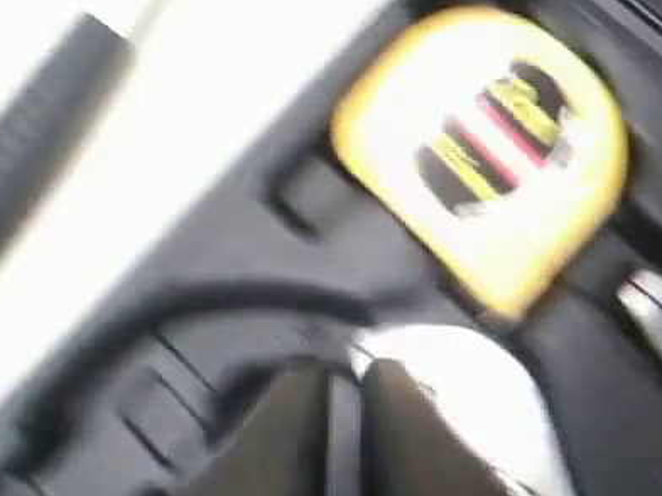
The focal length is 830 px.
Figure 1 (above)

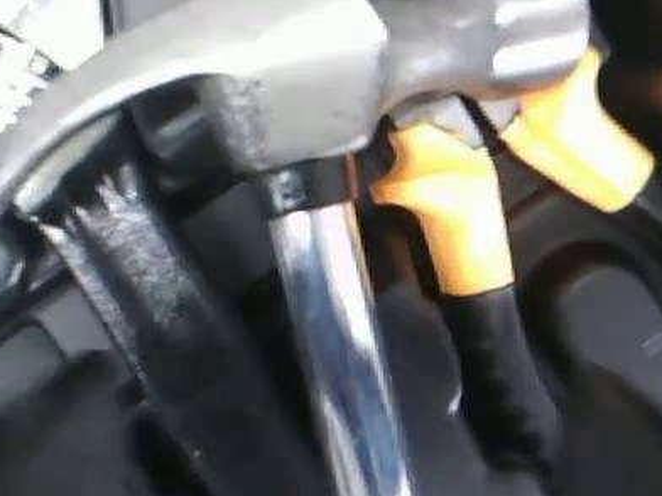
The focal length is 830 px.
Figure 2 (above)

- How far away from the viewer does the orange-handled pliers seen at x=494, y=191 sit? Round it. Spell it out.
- Fourteen centimetres.
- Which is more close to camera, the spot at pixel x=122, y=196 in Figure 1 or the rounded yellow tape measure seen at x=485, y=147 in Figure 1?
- The rounded yellow tape measure seen at x=485, y=147 in Figure 1.
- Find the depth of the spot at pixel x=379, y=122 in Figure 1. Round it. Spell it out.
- Twenty centimetres.
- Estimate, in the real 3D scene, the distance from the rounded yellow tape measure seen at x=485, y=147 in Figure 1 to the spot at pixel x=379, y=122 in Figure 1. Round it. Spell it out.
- Three centimetres.
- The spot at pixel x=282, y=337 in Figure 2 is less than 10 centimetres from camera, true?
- No.
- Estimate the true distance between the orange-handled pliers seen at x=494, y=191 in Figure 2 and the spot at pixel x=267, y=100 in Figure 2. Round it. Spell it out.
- Four centimetres.
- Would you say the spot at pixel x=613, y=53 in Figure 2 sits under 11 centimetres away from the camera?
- No.
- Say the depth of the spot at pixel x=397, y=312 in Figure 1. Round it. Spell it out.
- Twenty centimetres.
